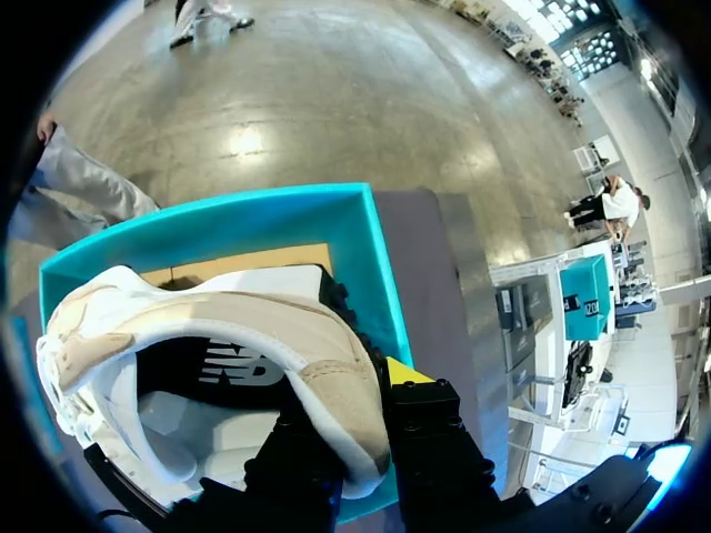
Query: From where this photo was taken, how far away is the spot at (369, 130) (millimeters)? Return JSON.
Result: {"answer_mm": 1334}
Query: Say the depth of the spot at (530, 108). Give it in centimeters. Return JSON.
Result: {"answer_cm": 317.7}
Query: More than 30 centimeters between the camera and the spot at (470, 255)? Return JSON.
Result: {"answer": true}
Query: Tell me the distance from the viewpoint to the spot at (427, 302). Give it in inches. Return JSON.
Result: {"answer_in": 13.9}
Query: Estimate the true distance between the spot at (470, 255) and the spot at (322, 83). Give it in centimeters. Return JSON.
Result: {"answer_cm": 167.3}
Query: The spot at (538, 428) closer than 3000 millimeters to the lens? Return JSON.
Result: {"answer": true}
